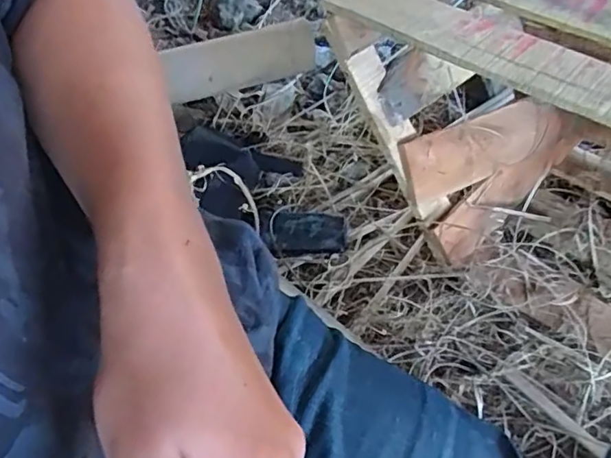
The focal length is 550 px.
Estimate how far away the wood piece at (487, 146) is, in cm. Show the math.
Edge pixels: (405, 173), (555, 116)
True size ~ 20.8 cm
Size in the image = sqrt((555 - 405)**2 + (173 - 116)**2) = 160 px
Distance = focal length * true size / size in the image = 550 * 20.8 / 160 = 71.5 cm
